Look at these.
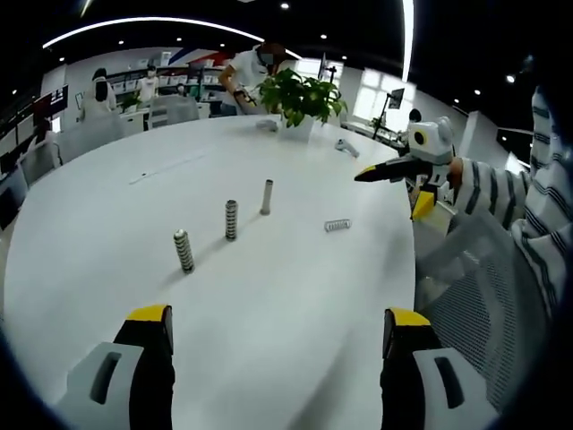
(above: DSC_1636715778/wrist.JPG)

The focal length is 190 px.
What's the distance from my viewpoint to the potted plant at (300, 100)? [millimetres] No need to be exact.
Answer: 653
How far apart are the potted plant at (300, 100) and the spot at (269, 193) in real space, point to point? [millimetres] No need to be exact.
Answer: 589
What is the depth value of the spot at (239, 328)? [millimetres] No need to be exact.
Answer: 161
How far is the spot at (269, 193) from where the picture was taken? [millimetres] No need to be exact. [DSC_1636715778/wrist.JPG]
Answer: 289
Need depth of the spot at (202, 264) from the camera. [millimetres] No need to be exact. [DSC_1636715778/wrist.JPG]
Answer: 212
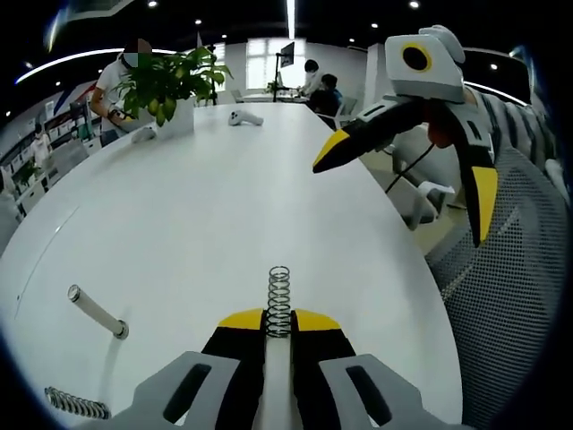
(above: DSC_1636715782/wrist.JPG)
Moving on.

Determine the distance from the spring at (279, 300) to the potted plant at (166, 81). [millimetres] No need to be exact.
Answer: 614
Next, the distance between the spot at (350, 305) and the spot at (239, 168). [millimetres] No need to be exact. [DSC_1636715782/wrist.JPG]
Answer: 259
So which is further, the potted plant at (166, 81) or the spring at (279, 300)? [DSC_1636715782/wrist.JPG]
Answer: potted plant
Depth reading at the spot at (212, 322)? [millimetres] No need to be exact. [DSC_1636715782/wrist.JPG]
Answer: 113
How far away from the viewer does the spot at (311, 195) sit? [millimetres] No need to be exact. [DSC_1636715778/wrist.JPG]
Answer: 393
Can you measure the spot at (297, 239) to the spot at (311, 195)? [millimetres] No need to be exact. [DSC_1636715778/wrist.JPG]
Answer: 147
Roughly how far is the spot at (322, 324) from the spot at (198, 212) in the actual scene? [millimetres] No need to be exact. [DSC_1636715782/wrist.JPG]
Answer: 180
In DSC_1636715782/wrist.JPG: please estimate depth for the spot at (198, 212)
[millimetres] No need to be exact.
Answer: 206
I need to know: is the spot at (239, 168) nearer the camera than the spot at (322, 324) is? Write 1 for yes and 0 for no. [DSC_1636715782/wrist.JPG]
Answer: 0
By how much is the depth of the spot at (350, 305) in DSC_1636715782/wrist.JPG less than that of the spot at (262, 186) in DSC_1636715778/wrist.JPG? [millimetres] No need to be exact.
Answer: 261
